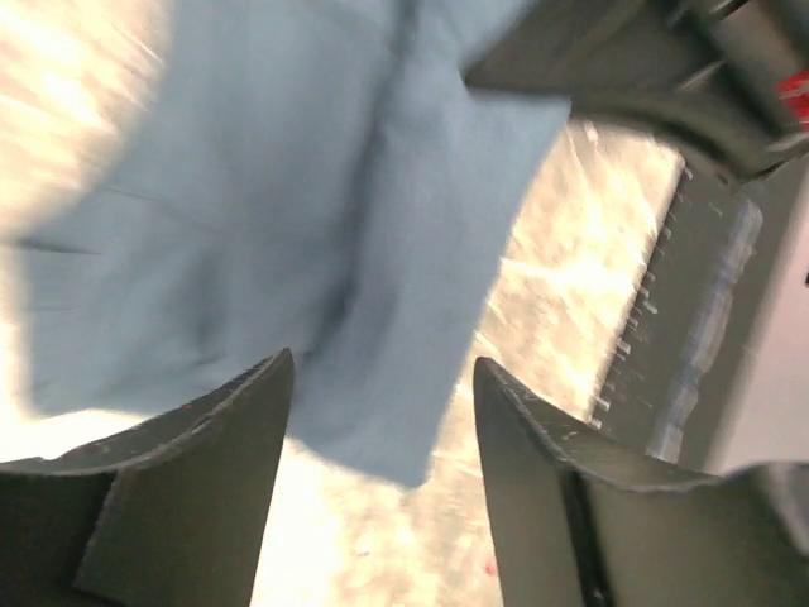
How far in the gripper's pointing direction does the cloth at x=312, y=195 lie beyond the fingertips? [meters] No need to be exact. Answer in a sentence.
Moving straight along its axis, the tool tip reaches the level of the cloth at x=312, y=195 after 0.11 meters.
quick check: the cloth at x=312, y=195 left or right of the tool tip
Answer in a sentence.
To grasp the cloth at x=312, y=195, the jaws have to slide left.
